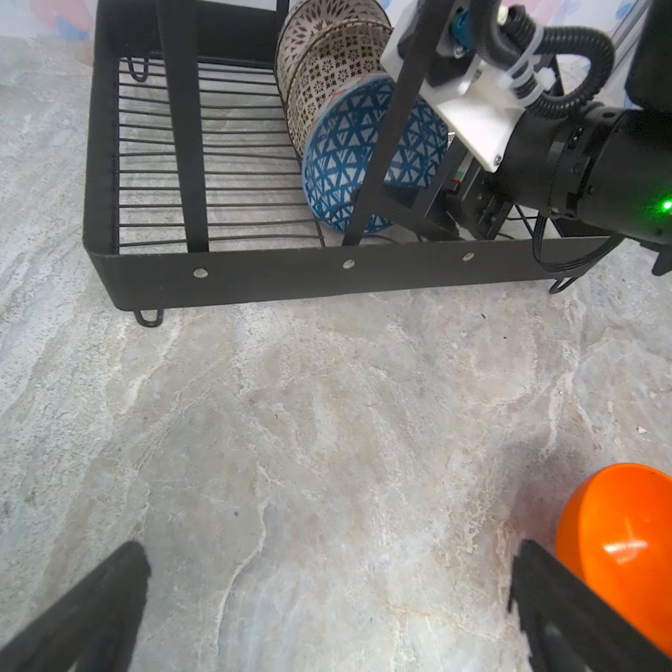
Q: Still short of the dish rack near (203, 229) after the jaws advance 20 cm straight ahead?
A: No
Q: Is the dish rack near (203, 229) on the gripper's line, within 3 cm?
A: No
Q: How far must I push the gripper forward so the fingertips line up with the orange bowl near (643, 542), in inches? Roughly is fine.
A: Roughly 4 in
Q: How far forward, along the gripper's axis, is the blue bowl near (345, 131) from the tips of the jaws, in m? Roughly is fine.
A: Roughly 0.24 m
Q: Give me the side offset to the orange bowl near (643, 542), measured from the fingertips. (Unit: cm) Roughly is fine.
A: Right by 20 cm
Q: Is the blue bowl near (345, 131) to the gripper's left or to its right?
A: Right
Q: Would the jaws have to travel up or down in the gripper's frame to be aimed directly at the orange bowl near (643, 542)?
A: Down
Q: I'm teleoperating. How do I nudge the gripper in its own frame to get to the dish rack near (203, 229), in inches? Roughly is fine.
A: Left by 3 in; up by 2 in; forward by 6 in
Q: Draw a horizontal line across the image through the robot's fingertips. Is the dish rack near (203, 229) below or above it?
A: Above
